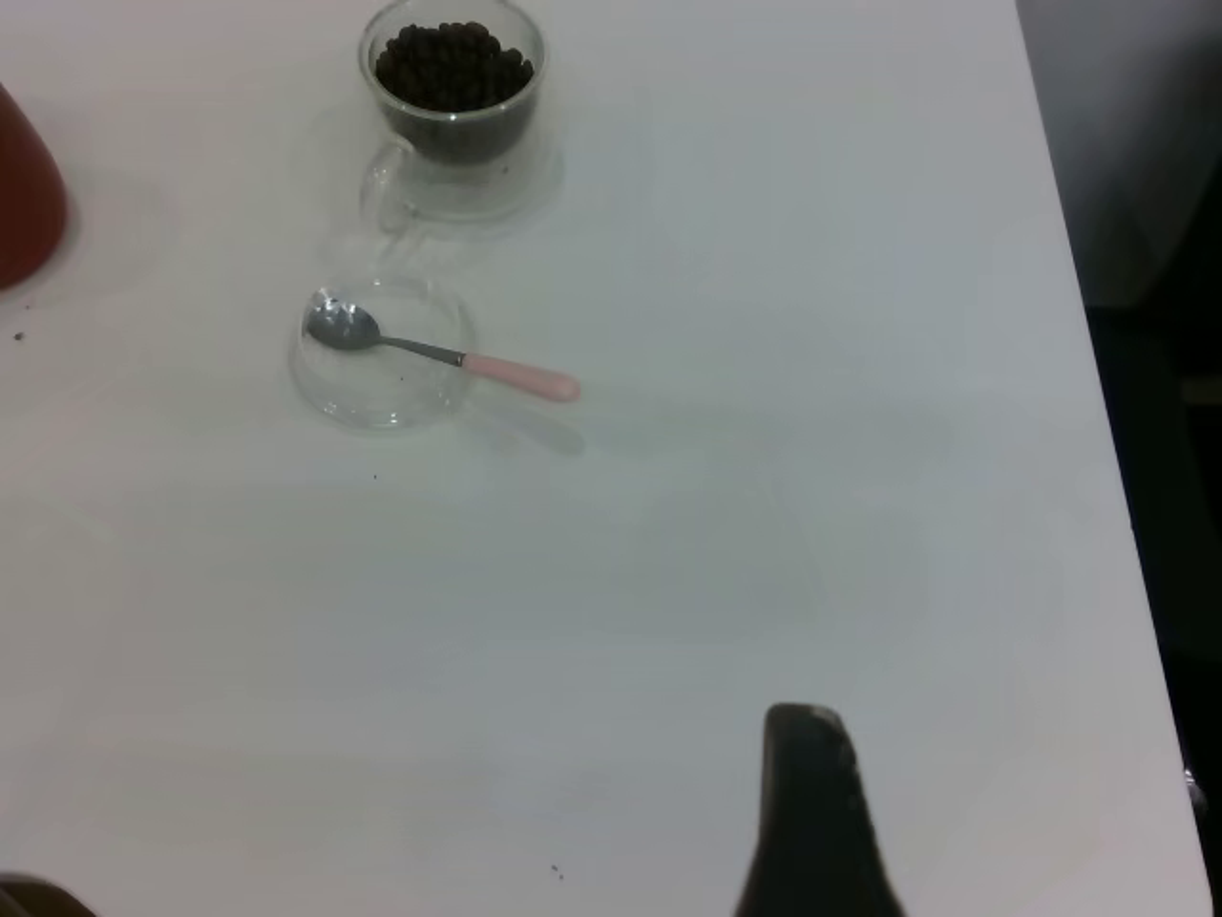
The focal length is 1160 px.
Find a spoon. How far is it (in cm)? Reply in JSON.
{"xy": [340, 325], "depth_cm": 54.5}
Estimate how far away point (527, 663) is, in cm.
47.3
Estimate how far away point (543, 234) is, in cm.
58.0
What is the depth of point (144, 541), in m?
0.491
